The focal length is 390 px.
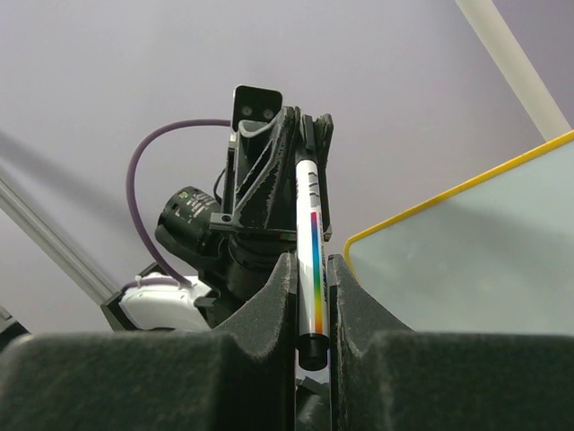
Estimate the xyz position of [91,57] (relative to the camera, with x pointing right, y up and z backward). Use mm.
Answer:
(-344, 279, -720)

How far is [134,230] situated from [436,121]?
61.0 centimetres

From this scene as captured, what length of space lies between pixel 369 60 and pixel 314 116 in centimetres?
14.0

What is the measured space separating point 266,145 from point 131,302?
34.4 cm

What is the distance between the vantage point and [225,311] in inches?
14.35

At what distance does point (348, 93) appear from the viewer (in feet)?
2.327

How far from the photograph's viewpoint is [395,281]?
0.385 meters

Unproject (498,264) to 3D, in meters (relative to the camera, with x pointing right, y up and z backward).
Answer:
(0.167, -0.039, -0.294)

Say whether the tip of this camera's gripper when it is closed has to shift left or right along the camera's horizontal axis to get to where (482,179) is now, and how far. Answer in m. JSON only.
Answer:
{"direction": "right", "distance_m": 0.140}

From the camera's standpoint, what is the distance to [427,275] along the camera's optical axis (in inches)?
13.82

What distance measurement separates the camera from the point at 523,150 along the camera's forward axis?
0.703 metres

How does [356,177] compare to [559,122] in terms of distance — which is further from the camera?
[356,177]

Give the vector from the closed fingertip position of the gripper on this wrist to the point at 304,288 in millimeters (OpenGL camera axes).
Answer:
(-5, 8, 38)

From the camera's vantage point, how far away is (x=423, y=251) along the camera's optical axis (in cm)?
34.8

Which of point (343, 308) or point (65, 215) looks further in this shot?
point (65, 215)

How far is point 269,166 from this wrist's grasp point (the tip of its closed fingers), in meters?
0.085

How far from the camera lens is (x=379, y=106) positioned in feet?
2.328

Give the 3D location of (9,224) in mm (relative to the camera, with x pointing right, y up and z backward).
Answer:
(-628, -20, -931)

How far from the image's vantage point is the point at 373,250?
15.69 inches

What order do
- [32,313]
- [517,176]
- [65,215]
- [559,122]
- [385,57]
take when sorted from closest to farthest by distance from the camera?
[517,176] < [559,122] < [385,57] < [65,215] < [32,313]

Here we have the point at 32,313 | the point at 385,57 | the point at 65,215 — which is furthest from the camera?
the point at 32,313

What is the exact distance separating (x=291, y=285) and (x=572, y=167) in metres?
0.230

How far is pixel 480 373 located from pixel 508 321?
322 mm

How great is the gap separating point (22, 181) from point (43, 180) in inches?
1.53

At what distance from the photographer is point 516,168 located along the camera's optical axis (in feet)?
0.875

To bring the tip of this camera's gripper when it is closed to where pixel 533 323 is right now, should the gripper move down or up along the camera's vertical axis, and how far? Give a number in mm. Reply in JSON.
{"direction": "down", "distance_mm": 55}
